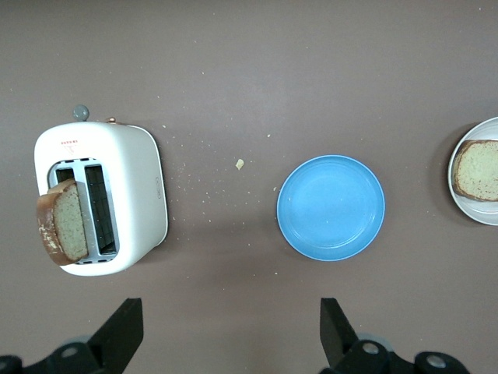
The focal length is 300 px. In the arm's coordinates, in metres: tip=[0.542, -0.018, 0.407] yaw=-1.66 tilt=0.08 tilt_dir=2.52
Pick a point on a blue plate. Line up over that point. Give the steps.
Blue plate: pixel (331, 204)
Spot straight below the gripper: (254, 189)
Gap right in the picture ~ 0.143 m
Gap up in the picture ~ -0.031 m
Picture right, in the arm's axes = (cos(yaw), sin(yaw)) = (cos(-1.66), sin(-1.66)) = (-0.089, -0.996)
Picture up, in the arm's axes = (-sin(yaw), cos(yaw)) = (0.996, -0.089)
Move = gap right * picture right + gap up * picture up = 0.143 * (-0.089, -0.996) + (-0.031) * (0.996, -0.089) = (-0.044, -0.140) m
Goal = tip + move = (0.542, -0.018) + (-0.044, -0.140) = (0.498, -0.158) m
Length of the move = sqrt((-0.044)**2 + (-0.140)**2) = 0.147 m
Lined up before the move (within 0.02 m)? 0.147 >= 0.02, so no
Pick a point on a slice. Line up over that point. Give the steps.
Slice: pixel (61, 229)
Spot straight below the gripper: (254, 189)
Gap right in the picture ~ -0.238 m
Gap up in the picture ~ -0.014 m
Picture right, in the arm's axes = (cos(yaw), sin(yaw)) = (cos(-1.66), sin(-1.66)) = (-0.089, -0.996)
Picture up, in the arm's axes = (-sin(yaw), cos(yaw)) = (0.996, -0.089)
Move = gap right * picture right + gap up * picture up = -0.238 * (-0.089, -0.996) + (-0.014) * (0.996, -0.089) = (0.007, 0.238) m
Goal = tip + move = (0.542, -0.018) + (0.007, 0.238) = (0.549, 0.220) m
Length of the move = sqrt(0.007**2 + 0.238**2) = 0.238 m
Lined up before the move (within 0.02 m)? 0.238 >= 0.02, so no
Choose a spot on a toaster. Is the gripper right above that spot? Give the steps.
Toaster: pixel (111, 159)
Spot straight below the gripper: (254, 189)
Gap right in the picture ~ -0.191 m
Gap up in the picture ~ 0.069 m
Picture right, in the arm's axes = (cos(yaw), sin(yaw)) = (cos(-1.66), sin(-1.66)) = (-0.089, -0.996)
Picture up, in the arm's axes = (-sin(yaw), cos(yaw)) = (0.996, -0.089)
Move = gap right * picture right + gap up * picture up = -0.191 * (-0.089, -0.996) + 0.069 * (0.996, -0.089) = (0.086, 0.184) m
Goal = tip + move = (0.542, -0.018) + (0.086, 0.184) = (0.628, 0.166) m
Length of the move = sqrt(0.086**2 + 0.184**2) = 0.203 m
Lined up (within 0.02 m)? 0.203 >= 0.02, so no
